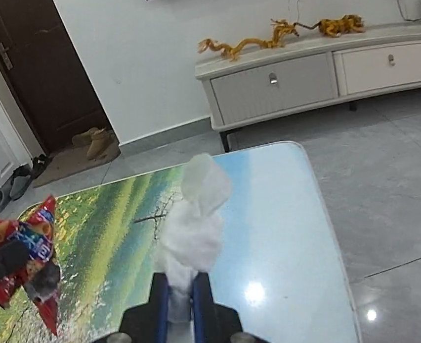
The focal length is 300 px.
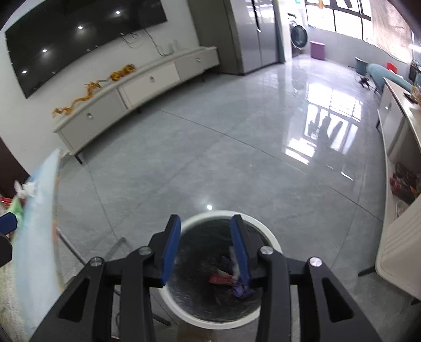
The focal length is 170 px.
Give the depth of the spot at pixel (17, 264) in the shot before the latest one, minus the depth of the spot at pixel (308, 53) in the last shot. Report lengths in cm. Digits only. -219.6
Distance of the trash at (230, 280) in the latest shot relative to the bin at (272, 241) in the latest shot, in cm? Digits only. 22.0
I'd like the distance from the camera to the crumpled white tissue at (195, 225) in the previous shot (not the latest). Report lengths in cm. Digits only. 12.2
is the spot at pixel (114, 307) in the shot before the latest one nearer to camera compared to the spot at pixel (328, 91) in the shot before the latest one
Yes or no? Yes
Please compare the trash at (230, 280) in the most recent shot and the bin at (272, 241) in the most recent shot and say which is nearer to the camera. bin
